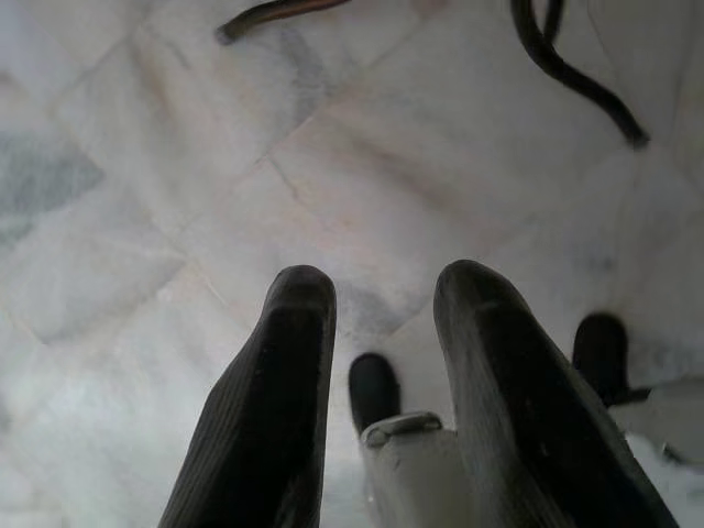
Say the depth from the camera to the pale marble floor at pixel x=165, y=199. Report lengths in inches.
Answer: Approx. 25.9 inches.
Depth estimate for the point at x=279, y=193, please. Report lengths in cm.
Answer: Approx. 65.2 centimetres.
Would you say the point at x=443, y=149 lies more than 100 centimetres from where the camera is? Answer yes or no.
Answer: No.
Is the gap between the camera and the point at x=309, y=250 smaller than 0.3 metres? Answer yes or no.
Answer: No.
